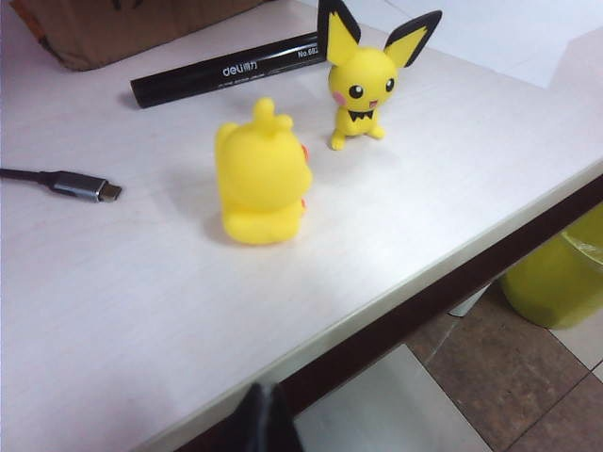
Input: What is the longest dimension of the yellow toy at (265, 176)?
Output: 0.059 m
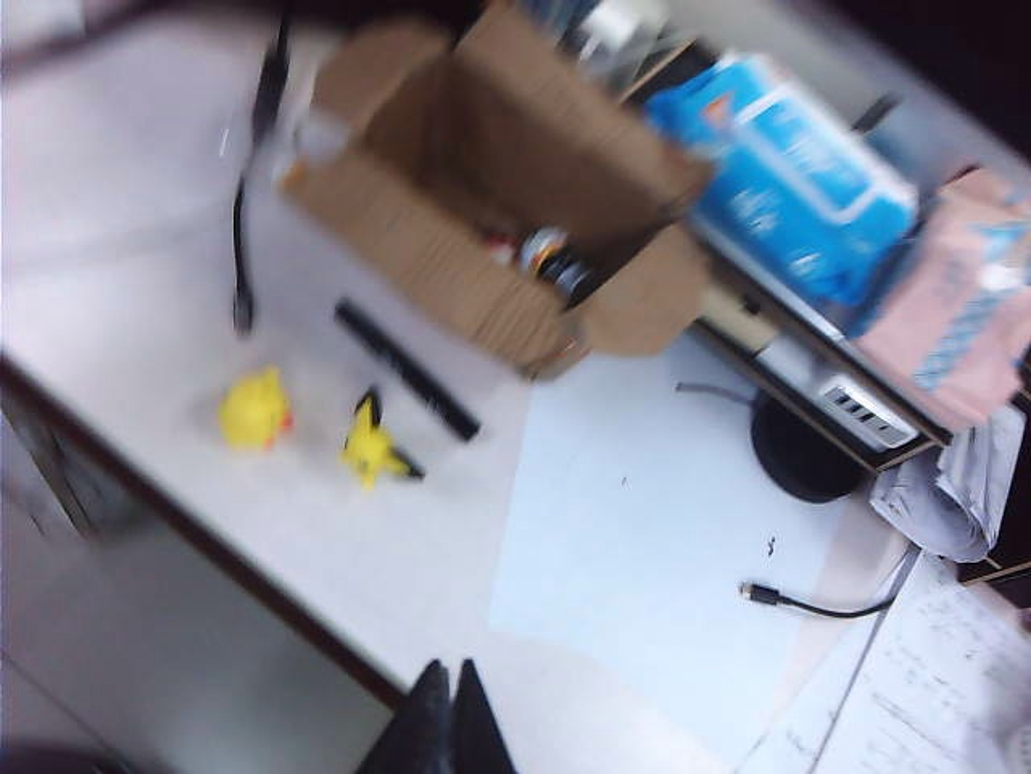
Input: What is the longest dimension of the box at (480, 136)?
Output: 0.293 m
